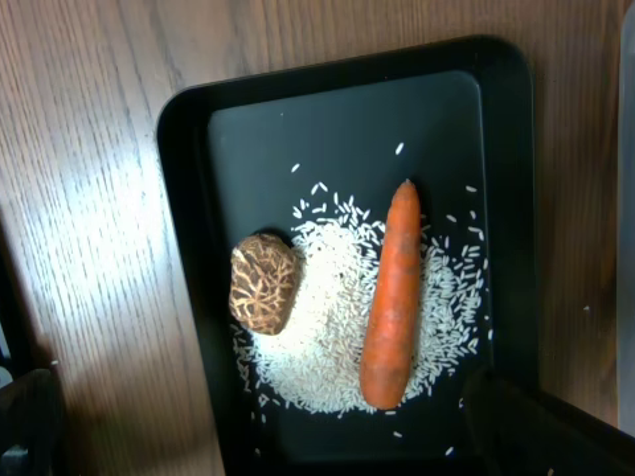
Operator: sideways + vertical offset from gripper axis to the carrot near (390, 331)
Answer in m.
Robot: It's 0.074m right and 0.085m down in the gripper's frame.
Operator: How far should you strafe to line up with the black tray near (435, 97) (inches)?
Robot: About 3.8in right, I think.
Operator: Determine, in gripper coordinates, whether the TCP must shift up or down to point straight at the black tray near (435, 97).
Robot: You'd move up.
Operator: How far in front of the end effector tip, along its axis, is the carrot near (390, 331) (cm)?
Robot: The carrot near (390, 331) is 12.9cm ahead.
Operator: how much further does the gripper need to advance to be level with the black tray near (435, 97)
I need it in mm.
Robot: Roughly 177mm.
